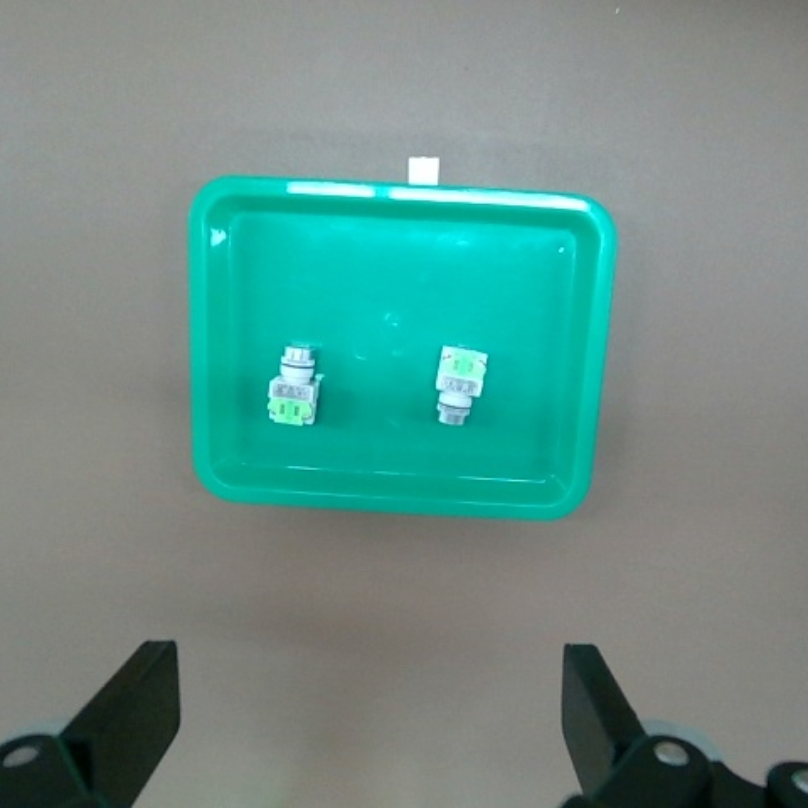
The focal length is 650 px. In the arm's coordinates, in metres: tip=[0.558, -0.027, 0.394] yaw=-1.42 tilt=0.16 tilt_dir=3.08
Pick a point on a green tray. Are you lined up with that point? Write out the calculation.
Green tray: at (369, 273)
Where the gripper would land: (417, 371)
Error right in the image ≈ -0.038 m
Error up in the image ≈ 0.082 m
Image right, in the arm's axes = (cos(yaw), sin(yaw)) = (cos(-1.42), sin(-1.42)) = (0.150, -0.989)
Image up, in the arm's axes = (-sin(yaw), cos(yaw)) = (0.989, 0.150)
Move = error right × image right + error up × image up = -0.038 × (0.150, -0.989) + 0.082 × (0.989, 0.150) = (0.075, 0.050) m
Goal = tip + move = (0.558, -0.027) + (0.075, 0.050) = (0.633, 0.023) m
Distance to move = √(0.075² + 0.050²) = 0.090 m
Lined up (within 0.02 m)? 0.090 ≥ 0.02, so no
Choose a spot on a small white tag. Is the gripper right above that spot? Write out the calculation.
Small white tag: at (421, 167)
Where the gripper would land: (417, 371)
Error right in the image ≈ 0.007 m
Error up in the image ≈ 0.165 m
Image right, in the arm's axes = (cos(yaw), sin(yaw)) = (cos(-1.42), sin(-1.42)) = (0.150, -0.989)
Image up, in the arm's axes = (-sin(yaw), cos(yaw)) = (0.989, 0.150)
Move = error right × image right + error up × image up = 0.007 × (0.150, -0.989) + 0.165 × (0.989, 0.150) = (0.164, 0.018) m
Goal = tip + move = (0.558, -0.027) + (0.164, 0.018) = (0.722, -0.009) m
Distance to move = √(0.164² + 0.018²) = 0.165 m
Lined up (within 0.02 m)? 0.165 ≥ 0.02, so no
